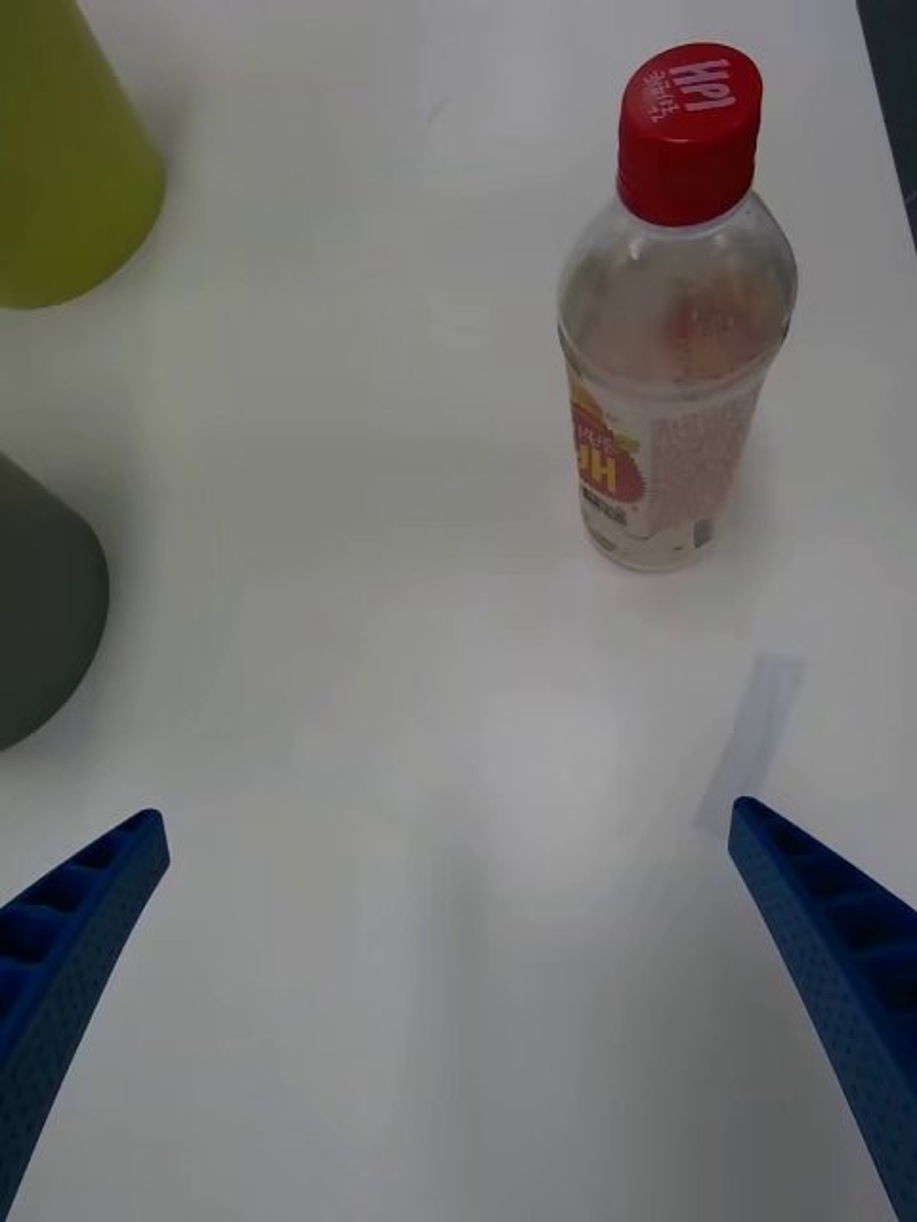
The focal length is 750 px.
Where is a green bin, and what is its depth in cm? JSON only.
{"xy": [58, 165], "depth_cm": 41.3}
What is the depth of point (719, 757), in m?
0.317
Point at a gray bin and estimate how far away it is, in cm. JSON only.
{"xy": [39, 604], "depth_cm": 35.2}
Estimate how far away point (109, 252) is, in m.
0.469
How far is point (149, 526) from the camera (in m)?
0.415
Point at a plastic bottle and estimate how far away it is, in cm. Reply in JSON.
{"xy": [669, 344], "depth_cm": 20.2}
